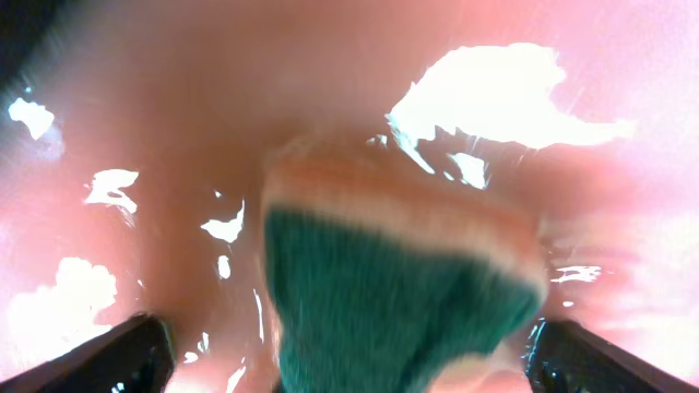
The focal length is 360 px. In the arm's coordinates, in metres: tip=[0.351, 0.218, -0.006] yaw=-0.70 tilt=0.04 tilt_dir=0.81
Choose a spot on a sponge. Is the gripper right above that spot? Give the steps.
Sponge: at (406, 277)
Going straight down, the gripper lands at: (346, 323)
Gap right in the picture ≈ 0.014 m
Gap up in the picture ≈ 0.019 m
Picture right, in the arm's axes = (cos(yaw), sin(yaw)) = (cos(-0.70), sin(-0.70)) = (0.765, -0.644)
Picture up, in the arm's axes = (-sin(yaw), cos(yaw)) = (0.644, 0.765)
Move = gap right · picture right + gap up · picture up = 0.014 · (0.765, -0.644) + 0.019 · (0.644, 0.765) = (0.023, 0.006) m
Target = tip + move = (0.351, 0.218) + (0.023, 0.006) = (0.374, 0.224) m
Distance to move = √(0.023² + 0.006²) = 0.024 m
Lined up (within 0.02 m)? 0.024 ≥ 0.02, so no
